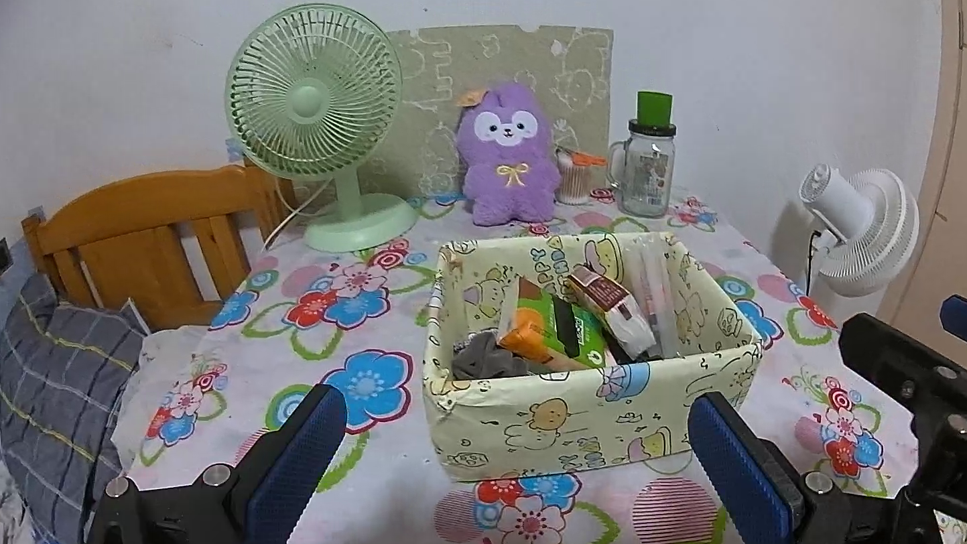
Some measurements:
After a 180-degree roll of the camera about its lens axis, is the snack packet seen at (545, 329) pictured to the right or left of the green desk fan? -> left
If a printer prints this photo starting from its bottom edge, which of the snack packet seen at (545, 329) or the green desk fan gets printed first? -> the snack packet
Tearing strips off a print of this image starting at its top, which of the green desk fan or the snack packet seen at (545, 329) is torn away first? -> the green desk fan
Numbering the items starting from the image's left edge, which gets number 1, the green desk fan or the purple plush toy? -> the green desk fan
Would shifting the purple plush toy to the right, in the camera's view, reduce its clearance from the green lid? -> yes
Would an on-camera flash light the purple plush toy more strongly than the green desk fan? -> no
